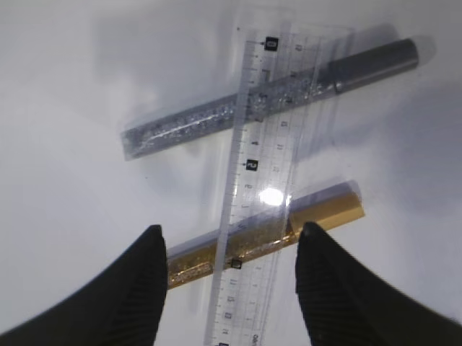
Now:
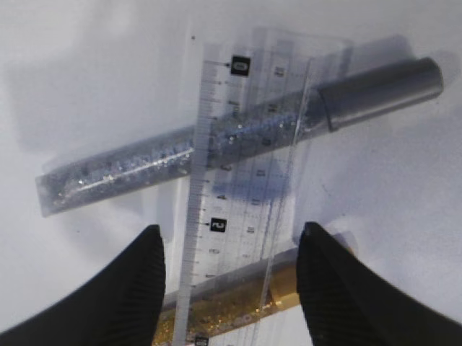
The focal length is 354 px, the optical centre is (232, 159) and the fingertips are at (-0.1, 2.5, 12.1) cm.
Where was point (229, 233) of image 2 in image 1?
[260, 171]
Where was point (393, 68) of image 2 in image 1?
[382, 47]
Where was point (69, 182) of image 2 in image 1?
[146, 133]
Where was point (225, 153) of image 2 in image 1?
[259, 109]
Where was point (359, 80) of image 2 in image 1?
[358, 55]
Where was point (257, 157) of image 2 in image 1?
[282, 112]
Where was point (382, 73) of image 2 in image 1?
[374, 50]
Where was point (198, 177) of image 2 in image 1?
[239, 127]
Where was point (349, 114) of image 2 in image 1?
[350, 80]
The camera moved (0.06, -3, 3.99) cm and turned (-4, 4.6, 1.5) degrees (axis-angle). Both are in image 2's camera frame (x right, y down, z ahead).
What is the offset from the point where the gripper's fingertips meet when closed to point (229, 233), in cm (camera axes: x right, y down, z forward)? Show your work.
In image 1: (260, 171)
Lens distortion: small
Corrected for the turn = (260, 171) rotated by (4, -4.6, -1.5) degrees = (231, 146)
Parallax in y = 146 - 233 = -87 px
Pixels from centre = 146 - 159 = -13 px
Depth = (focal length * move down - pixels from centre * move ahead) / parallax = (354 * (-3) - (-13) * 3.99) / (-87) = (-1062 - (-51.87)) / (-87) = -1010.13 / (-87) = 11.6 cm
Right of the camera = (x - centre x) * depth / focal length = (229 - 232) * 11.6 / 354 = -0.1 cm
Down from the camera = (y - centre y) * depth / focal length = (233 - 159) * 11.6 / 354 = 2.4 cm
Offset = (right, down, depth) - fingertips = (-0.1, 2.4, 11.6) - (-0.1, 2.5, 12.1) = (0.0, -0.1, -0.5) cm
Between the fingers? yes
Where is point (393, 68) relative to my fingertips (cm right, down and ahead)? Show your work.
In image 1: (382, 47)
Lens distortion: small
Corrected for the turn = (382, 47) rotated by (4, -4.6, -1.5) degrees = (350, 19)
Parallax in y = 19 - 68 = -49 px
Pixels from centre = 19 - 159 = -140 px
Depth = (focal length * move down - pixels from centre * move ahead) / parallax = (354 * (-3) - (-140) * 3.99) / (-49) = (-1062 - (-558.6)) / (-49) = -503.4 / (-49) = 10.3 cm
Right of the camera = (x - centre x) * depth / focal length = (393 - 232) * 10.3 / 354 = 4.7 cm
Down from the camera = (y - centre y) * depth / focal length = (68 - 159) * 10.3 / 354 = -2.6 cm
Offset = (right, down, depth) - fingertips = (4.7, -2.6, 10.3) - (-0.1, 2.5, 12.1) = (4.8, -5.1, -1.8) cm
Between the fingers? no
